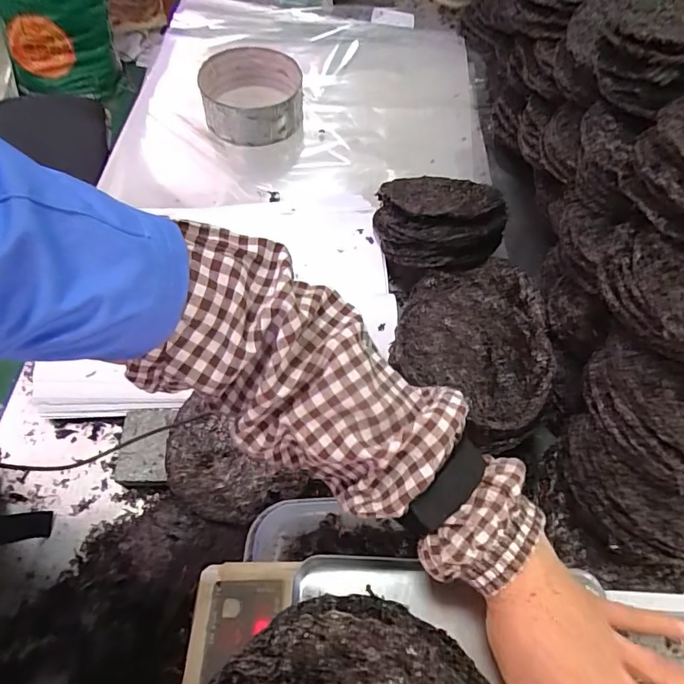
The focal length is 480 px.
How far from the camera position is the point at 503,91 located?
1.037 metres

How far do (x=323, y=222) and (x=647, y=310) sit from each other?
55.8 centimetres

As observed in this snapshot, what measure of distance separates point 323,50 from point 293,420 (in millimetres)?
1143

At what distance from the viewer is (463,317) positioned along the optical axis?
23.62 inches

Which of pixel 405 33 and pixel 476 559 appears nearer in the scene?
pixel 476 559

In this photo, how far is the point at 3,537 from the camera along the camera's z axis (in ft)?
1.728

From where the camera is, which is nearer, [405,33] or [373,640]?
[373,640]

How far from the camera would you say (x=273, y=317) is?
0.898 ft

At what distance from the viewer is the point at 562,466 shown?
598 millimetres

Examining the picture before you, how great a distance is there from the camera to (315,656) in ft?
0.922

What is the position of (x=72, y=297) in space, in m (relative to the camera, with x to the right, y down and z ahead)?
(-0.121, -0.020, 0.214)

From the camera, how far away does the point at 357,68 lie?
1103 mm

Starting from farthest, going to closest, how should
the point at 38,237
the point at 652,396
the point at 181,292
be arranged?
1. the point at 652,396
2. the point at 181,292
3. the point at 38,237

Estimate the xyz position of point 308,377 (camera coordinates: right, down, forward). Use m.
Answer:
(-0.020, 0.021, 0.283)

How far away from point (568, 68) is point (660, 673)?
0.800 meters

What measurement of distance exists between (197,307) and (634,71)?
0.648 meters

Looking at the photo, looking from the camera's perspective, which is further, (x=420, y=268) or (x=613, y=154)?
(x=420, y=268)

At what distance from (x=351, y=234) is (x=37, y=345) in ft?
2.204

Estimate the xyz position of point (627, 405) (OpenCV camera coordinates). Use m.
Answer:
(0.308, 0.068, 0.516)

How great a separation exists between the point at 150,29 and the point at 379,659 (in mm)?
2492

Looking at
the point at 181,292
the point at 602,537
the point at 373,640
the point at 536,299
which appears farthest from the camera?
the point at 536,299

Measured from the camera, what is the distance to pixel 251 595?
39.6 cm

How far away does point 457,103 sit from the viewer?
1.038 metres
